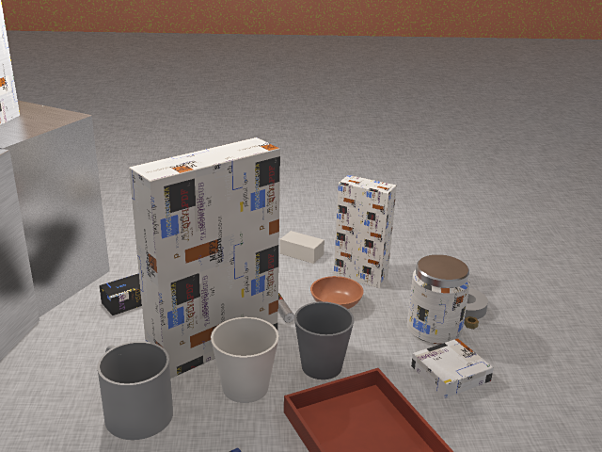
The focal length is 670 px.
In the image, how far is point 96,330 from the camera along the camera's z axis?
1.030m

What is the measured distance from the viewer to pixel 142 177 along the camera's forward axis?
0.810 metres

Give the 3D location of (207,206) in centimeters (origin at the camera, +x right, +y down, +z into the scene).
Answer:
(-12.1, -2.5, 86.5)

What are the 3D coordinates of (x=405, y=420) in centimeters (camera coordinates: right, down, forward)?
(13.6, 25.2, 86.8)

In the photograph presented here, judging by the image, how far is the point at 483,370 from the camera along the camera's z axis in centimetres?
92.9

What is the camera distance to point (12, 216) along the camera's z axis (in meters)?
0.944

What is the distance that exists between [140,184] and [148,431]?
306mm

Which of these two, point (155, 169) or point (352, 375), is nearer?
point (155, 169)

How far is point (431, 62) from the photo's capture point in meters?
2.747

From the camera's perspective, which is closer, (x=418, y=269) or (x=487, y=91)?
(x=418, y=269)

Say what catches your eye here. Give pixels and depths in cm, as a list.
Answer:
- cup [245,371]: 85.9 cm
- box [364,230]: 113.0 cm
- bowl [337,291]: 113.8 cm

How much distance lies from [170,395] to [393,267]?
524mm

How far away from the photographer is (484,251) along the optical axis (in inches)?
50.90

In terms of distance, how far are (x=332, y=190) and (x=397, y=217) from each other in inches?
7.48

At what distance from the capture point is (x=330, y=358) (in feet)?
3.012

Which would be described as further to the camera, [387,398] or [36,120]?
[36,120]

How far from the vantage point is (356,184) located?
111.2 cm

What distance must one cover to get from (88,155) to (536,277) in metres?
0.806
